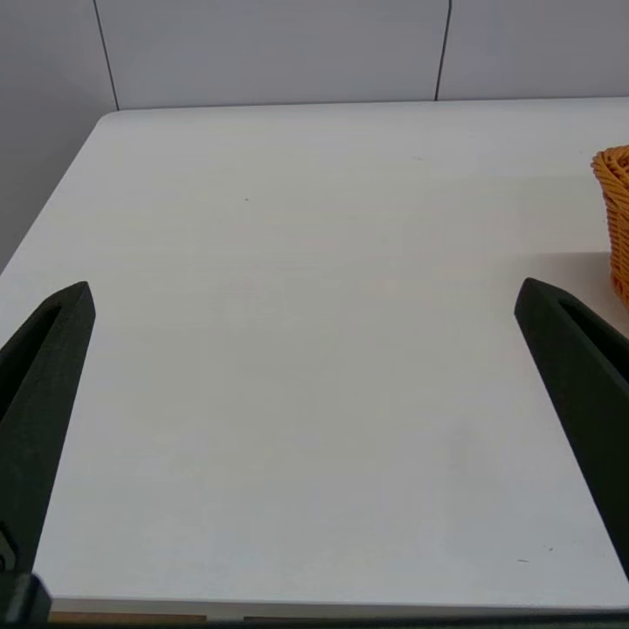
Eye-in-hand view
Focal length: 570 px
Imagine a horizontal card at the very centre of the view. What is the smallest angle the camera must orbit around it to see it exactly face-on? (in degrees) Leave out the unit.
48

